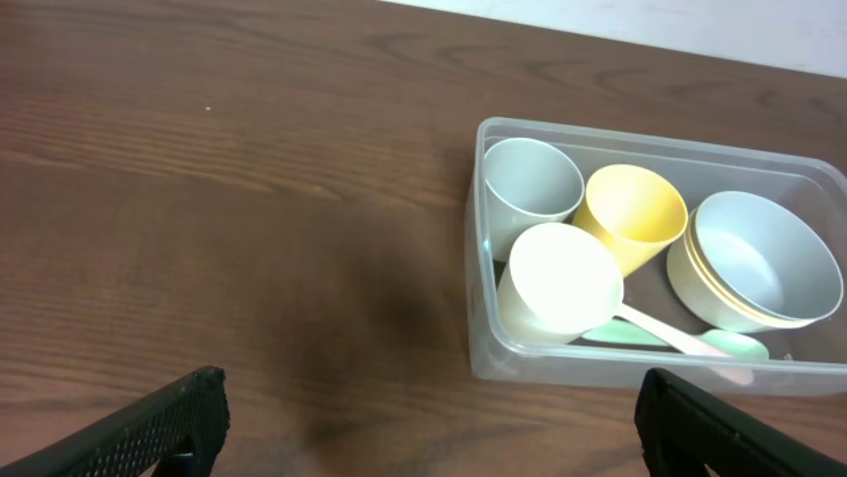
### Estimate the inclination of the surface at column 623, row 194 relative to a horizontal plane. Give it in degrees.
53

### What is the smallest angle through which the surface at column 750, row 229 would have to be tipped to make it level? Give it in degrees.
79

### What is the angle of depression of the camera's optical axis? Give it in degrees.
56

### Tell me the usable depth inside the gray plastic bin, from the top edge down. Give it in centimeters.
9.8

